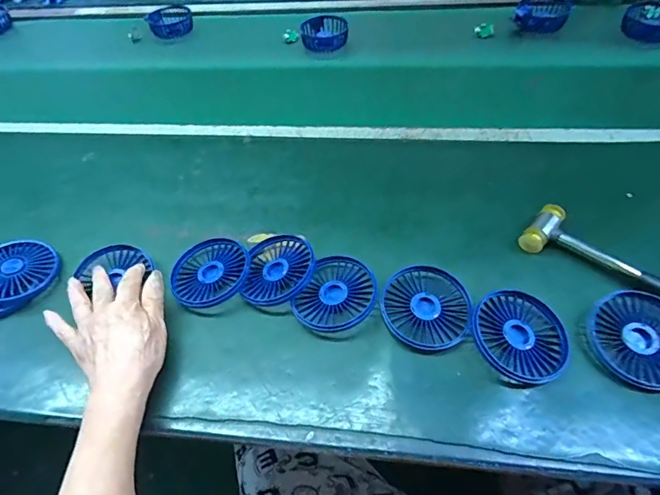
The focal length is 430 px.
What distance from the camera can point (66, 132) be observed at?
62.7 cm

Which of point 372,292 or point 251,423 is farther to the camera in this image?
point 372,292

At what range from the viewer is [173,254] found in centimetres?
49.4

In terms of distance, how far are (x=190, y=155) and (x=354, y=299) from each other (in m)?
0.326

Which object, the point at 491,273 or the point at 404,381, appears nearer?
the point at 404,381

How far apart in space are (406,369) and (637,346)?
20.6 cm

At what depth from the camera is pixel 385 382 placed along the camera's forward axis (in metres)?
0.388

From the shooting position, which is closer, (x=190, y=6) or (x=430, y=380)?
(x=430, y=380)

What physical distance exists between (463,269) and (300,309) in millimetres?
185

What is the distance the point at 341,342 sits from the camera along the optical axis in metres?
0.412

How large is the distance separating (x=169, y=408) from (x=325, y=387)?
0.470 ft

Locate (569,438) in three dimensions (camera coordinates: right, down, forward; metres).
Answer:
(0.198, 0.158, 0.359)

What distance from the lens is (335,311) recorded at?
42.2cm

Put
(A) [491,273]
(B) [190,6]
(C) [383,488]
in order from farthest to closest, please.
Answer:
(B) [190,6]
(C) [383,488]
(A) [491,273]

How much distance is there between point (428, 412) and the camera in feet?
1.237

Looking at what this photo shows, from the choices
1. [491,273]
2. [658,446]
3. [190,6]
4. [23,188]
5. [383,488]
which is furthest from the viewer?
[190,6]

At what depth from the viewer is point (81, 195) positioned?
57.4 centimetres

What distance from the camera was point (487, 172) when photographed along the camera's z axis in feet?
1.748

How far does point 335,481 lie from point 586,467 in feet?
0.942

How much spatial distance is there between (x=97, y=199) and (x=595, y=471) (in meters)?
0.620

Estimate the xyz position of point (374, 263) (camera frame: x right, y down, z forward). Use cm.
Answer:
(4.9, 1.8, 48.2)

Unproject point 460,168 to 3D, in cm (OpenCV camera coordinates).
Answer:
(16.5, -10.0, 54.5)

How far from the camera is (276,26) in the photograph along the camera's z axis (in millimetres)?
799
